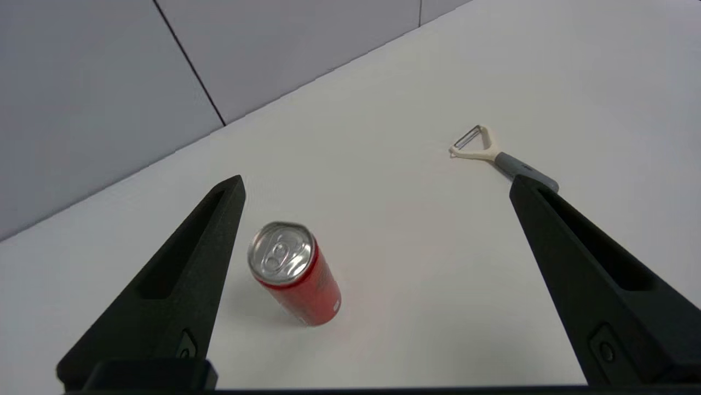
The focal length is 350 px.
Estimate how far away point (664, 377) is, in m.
0.061
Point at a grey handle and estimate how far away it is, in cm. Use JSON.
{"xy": [512, 166], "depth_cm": 45.2}
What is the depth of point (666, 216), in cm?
40.0
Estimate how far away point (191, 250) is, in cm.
8.9
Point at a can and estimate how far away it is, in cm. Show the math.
Position in the image: (288, 265)
Endpoints: (273, 296), (320, 250)
Apparent size = sqrt((320 - 273)**2 + (296 - 250)**2) = 66 px
Actual size ~ 5.4 cm
Distance from the camera = focal length * actual size / apparent size = 350 * 5.4 / 66 = 28.6 cm
